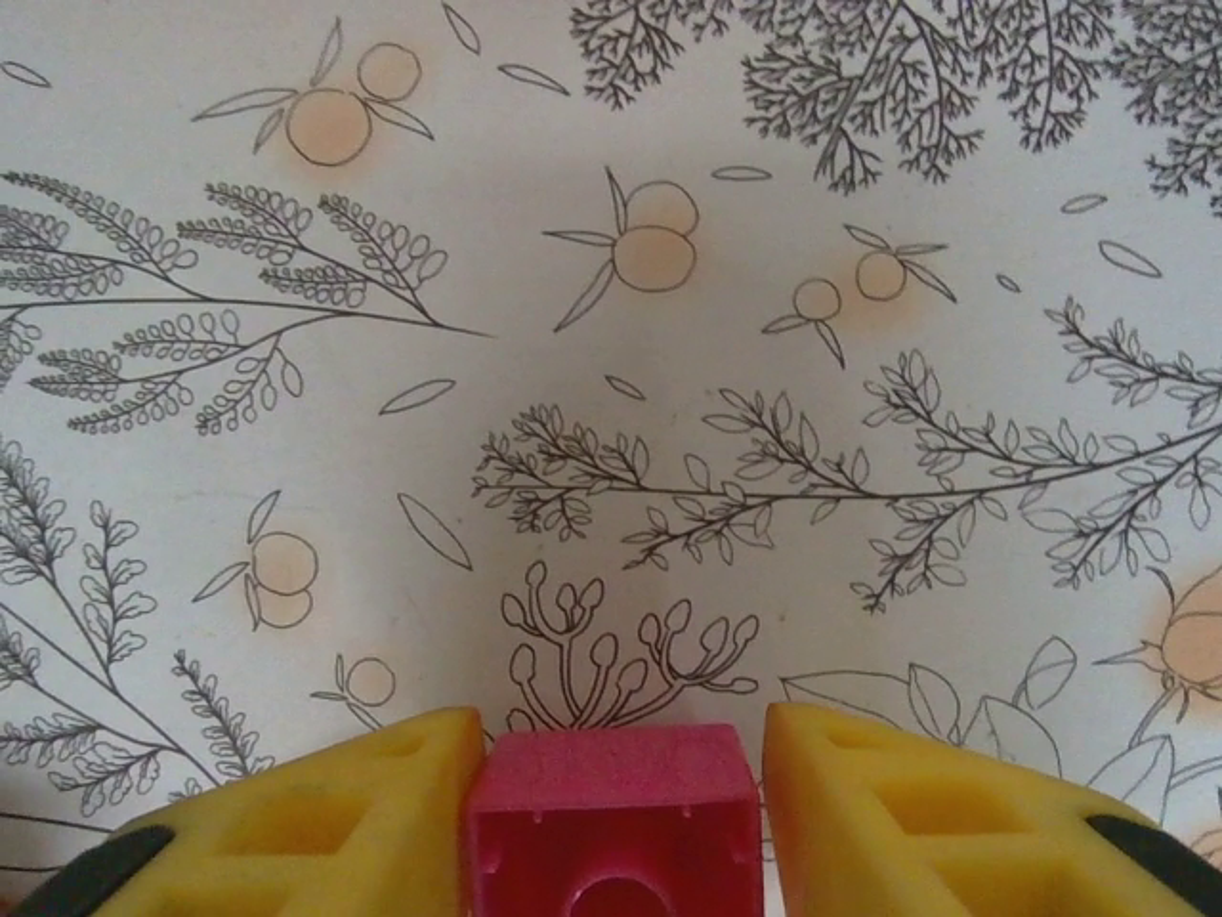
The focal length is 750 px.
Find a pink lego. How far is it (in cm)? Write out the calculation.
Position in the image: (611, 774)
Opposite edges: (466, 820), (760, 820)
Apparent span = 760 - 466 = 294 px
True span: about 3.1 cm
Distance = focal length * true span / apparent span = 750 * 3.1 / 294 = 7.9 cm
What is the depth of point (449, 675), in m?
0.103
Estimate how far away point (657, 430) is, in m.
0.101
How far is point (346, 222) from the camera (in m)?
0.101
